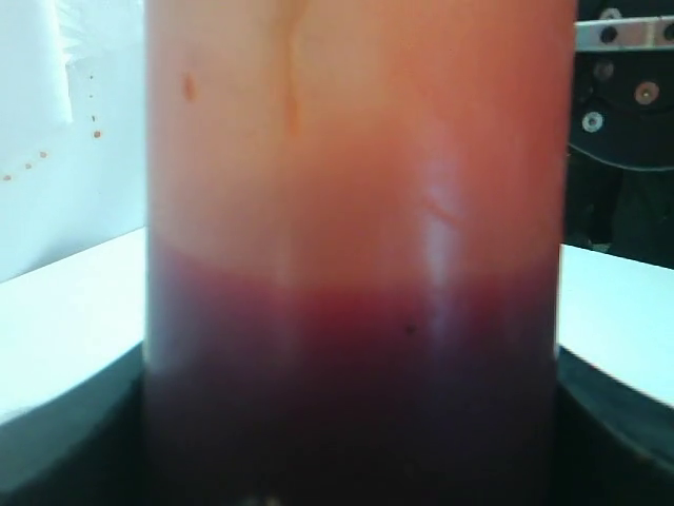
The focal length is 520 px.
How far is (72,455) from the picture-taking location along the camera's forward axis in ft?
0.229

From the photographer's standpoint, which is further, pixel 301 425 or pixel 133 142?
pixel 133 142

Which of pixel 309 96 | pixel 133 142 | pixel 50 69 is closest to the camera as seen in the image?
pixel 309 96

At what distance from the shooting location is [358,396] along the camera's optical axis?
7.3 cm

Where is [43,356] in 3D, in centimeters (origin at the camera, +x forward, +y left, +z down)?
(44.1, 24.5, 10.7)

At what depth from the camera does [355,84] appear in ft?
0.220

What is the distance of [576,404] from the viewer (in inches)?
3.25

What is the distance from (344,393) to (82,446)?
3.7 cm

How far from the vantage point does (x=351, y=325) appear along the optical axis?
0.234 ft

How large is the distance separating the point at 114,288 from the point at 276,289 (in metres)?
0.524

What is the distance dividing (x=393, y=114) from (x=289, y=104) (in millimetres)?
14

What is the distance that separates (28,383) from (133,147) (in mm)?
318

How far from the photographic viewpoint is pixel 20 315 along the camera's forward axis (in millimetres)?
497

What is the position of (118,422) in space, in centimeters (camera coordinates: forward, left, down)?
(8.1, 3.4, 3.0)

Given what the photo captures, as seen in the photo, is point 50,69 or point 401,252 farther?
point 50,69

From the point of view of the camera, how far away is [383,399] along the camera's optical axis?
7.3cm

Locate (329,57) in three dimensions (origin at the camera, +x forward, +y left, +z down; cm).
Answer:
(6.7, 0.1, -2.2)

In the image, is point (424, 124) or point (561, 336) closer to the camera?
point (424, 124)

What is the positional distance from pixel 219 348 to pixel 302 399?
0.046 feet

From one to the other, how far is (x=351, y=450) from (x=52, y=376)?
0.423 metres

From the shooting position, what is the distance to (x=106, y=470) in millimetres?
80

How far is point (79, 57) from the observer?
55.3 centimetres

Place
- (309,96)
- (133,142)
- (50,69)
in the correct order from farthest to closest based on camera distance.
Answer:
1. (133,142)
2. (50,69)
3. (309,96)
